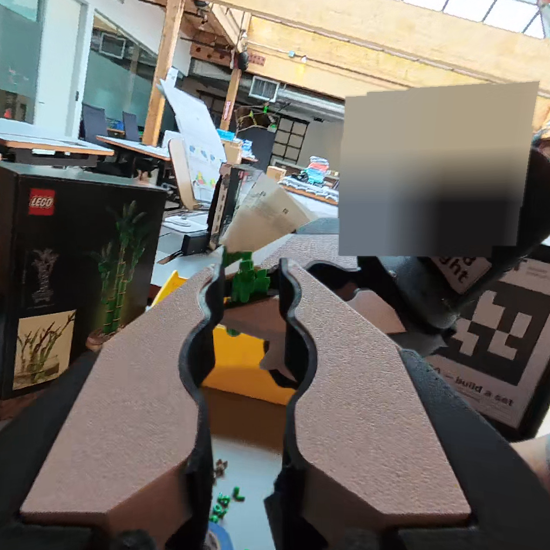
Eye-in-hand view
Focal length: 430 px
### farther from camera: the black set box located at x=67, y=275 or the framed marker sign located at x=504, y=336?
framed marker sign

### How far is the yellow bin located at x=241, y=364 from me, looking through this camera? Measure in centimetres.
61.0

### Please determine whether point x=260, y=180 is closer to the camera than point x=139, y=434. Yes or no?
No.

